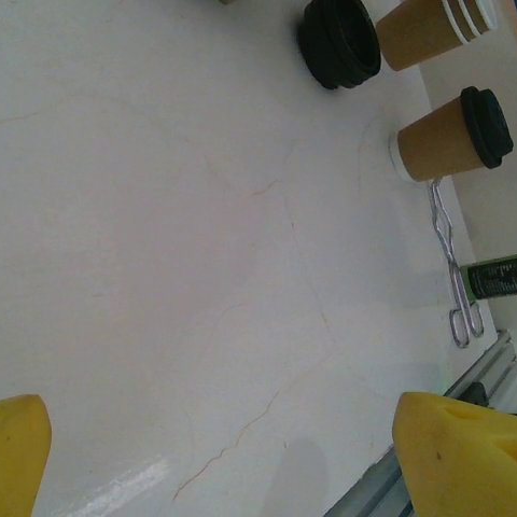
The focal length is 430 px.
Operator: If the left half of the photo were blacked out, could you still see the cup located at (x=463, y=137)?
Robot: yes
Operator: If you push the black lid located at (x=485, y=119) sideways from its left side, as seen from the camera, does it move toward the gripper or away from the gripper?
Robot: away from the gripper
